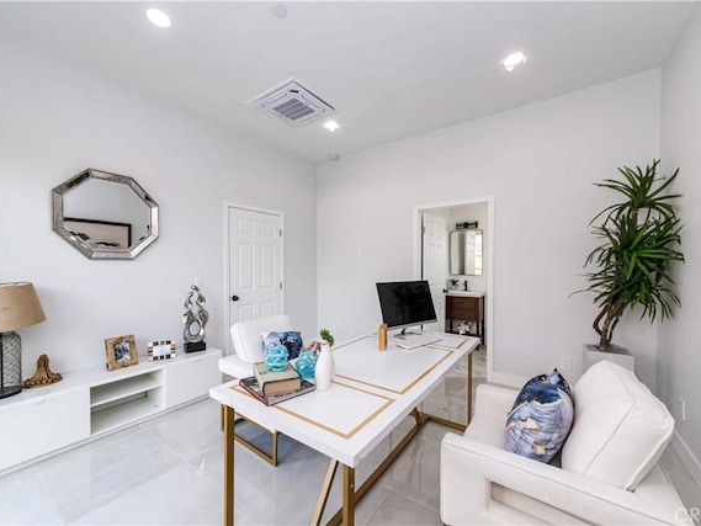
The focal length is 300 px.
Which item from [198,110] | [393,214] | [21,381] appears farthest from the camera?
[393,214]

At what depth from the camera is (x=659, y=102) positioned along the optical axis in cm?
239

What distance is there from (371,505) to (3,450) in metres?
2.19

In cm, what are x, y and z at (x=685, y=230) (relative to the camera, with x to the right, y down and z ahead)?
(224, -21, 193)

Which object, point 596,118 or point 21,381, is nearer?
point 21,381

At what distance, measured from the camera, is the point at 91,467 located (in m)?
1.91

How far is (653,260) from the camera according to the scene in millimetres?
2065

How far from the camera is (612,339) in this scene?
260cm

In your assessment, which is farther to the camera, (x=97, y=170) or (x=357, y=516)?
(x=97, y=170)

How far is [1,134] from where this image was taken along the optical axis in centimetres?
211

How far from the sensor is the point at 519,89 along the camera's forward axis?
8.78ft

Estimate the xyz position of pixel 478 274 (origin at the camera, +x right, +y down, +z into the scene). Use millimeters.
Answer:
(2164, 186, 4937)

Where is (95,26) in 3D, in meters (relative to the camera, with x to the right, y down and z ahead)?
(-1.73, -1.61, 2.05)

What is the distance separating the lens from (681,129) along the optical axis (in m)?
2.00

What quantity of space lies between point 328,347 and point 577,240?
2.65 metres

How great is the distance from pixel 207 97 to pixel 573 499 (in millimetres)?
3649

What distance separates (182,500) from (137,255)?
2.06m

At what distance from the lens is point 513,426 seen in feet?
3.76

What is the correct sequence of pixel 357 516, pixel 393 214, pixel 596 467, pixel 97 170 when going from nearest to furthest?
pixel 596 467
pixel 357 516
pixel 97 170
pixel 393 214

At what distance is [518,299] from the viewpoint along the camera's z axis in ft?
9.89

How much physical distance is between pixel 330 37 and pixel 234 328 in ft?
7.15

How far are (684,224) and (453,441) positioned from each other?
2.24 m
